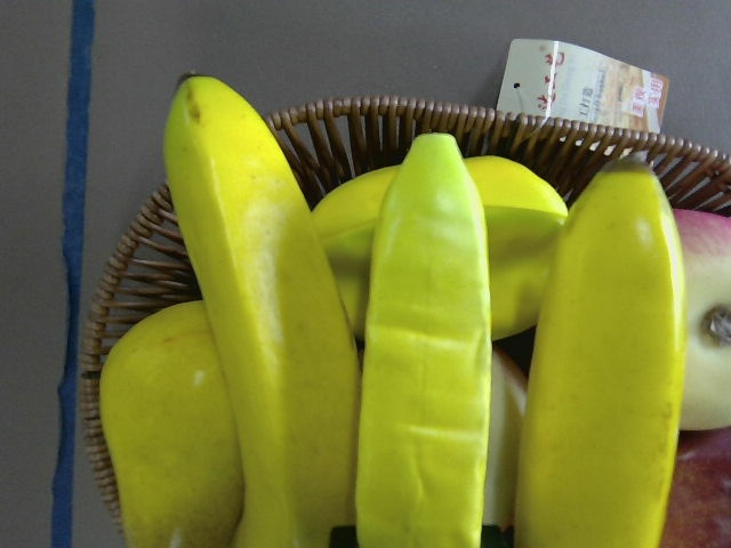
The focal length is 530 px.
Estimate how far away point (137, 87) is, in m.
0.23
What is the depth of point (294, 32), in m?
0.23
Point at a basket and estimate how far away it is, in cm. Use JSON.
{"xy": [334, 139], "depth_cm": 19.9}
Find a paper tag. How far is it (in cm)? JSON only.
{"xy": [554, 79], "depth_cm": 22.3}
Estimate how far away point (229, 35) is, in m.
0.23
